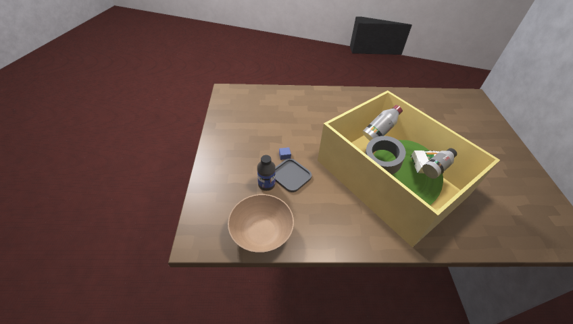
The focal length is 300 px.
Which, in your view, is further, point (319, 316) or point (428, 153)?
point (319, 316)

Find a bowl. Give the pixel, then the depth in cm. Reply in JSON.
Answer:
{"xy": [261, 223], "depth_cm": 85.1}

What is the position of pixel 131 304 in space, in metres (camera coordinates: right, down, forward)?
(-0.748, 0.689, 1.423)

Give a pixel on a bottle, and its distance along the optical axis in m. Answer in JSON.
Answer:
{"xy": [266, 173], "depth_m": 0.869}

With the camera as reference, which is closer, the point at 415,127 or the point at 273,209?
the point at 273,209

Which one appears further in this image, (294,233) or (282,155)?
(282,155)

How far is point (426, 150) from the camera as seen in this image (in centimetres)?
95.4

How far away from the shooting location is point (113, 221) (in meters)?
1.71

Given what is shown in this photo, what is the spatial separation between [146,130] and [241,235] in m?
1.75

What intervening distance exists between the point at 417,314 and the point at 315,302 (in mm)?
498

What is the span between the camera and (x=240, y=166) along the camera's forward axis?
99.6 centimetres

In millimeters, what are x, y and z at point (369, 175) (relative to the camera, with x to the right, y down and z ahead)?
(234, 39, 834)

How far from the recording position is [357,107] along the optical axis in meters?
0.95

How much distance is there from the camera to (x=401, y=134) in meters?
1.05

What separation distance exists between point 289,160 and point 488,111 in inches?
35.23

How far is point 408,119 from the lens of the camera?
99.9 cm

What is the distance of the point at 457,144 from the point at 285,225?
57.5cm

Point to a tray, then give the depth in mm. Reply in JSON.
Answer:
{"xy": [292, 175], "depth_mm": 974}

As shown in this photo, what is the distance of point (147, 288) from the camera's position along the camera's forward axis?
1.47m

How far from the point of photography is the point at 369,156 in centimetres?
83.9
